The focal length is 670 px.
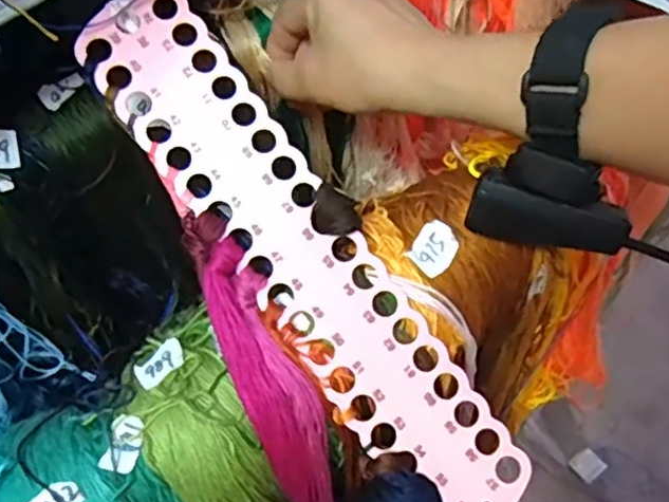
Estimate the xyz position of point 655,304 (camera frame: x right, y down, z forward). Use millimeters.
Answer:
(703, 118, 1510)

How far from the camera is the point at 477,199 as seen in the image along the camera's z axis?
32.0cm

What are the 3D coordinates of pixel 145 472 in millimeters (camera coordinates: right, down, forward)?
(-82, 96, 287)

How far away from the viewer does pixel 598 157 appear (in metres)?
0.298

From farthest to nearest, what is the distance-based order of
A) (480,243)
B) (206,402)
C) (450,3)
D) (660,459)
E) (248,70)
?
(660,459) > (450,3) > (248,70) > (480,243) > (206,402)

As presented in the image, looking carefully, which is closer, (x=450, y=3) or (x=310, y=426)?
(x=310, y=426)

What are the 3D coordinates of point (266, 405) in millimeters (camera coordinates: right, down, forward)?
(-30, 68, 295)

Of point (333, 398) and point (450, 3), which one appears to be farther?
point (450, 3)

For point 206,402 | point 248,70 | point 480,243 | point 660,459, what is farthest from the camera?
point 660,459

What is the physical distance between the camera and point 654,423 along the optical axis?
141.6 cm

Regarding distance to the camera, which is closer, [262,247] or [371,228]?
[262,247]

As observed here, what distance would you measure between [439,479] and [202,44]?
0.228 m

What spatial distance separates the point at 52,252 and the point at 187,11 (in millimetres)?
161

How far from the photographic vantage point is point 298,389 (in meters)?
0.298

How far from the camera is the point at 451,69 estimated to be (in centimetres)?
31.7

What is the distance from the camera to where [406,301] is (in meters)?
0.314

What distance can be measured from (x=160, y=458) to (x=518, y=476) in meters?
0.163

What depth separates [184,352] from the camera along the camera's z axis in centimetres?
31.0

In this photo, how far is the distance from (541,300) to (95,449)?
0.781 ft

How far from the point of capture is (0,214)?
1.134 ft

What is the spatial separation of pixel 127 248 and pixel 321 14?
186 millimetres

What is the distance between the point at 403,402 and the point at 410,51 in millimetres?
166

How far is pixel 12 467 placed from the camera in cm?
28.4
